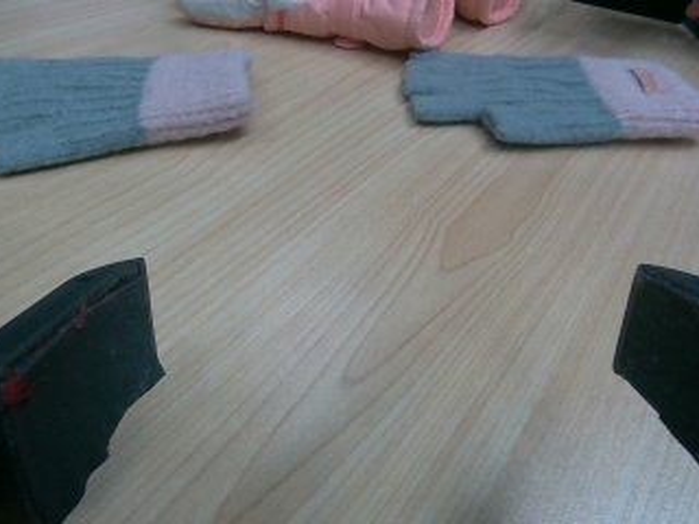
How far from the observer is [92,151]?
0.211 metres

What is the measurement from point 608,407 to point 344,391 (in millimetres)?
77

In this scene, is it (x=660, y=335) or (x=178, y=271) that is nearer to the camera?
(x=660, y=335)

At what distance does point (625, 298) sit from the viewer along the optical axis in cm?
16.8

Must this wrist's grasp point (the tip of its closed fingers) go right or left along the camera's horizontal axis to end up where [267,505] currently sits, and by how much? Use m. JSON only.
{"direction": "left", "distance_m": 0.027}

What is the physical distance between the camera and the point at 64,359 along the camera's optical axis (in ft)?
0.211

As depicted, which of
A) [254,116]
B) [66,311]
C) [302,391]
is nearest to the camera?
[66,311]

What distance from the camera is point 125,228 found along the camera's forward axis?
0.182m

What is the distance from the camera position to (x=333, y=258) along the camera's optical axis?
176mm

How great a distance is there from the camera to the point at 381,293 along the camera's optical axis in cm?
16.5

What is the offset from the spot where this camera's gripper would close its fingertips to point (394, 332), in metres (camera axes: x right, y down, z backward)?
(0.007, 0.015, -0.039)

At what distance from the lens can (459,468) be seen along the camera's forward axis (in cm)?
12.3

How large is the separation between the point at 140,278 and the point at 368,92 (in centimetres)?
22.0

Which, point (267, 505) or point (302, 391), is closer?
point (267, 505)

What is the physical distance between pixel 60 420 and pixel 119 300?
0.072ft

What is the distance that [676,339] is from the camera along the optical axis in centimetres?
7.7

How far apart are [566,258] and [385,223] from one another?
70mm

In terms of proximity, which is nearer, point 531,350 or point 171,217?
point 531,350

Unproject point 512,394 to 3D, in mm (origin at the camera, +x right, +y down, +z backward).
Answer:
(48, 39, -139)

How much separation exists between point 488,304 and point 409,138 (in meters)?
0.110

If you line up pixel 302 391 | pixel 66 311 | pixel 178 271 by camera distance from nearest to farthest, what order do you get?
1. pixel 66 311
2. pixel 302 391
3. pixel 178 271

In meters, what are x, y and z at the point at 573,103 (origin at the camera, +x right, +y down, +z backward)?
(0.117, -0.083, -0.249)

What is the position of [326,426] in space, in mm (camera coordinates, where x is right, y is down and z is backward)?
(-6, 45, -129)

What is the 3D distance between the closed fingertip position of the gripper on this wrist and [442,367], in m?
0.044

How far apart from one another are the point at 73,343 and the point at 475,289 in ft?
0.431

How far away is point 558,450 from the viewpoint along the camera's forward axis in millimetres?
128

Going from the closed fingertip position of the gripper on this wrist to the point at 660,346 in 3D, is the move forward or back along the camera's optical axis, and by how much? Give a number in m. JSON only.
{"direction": "back", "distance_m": 0.033}
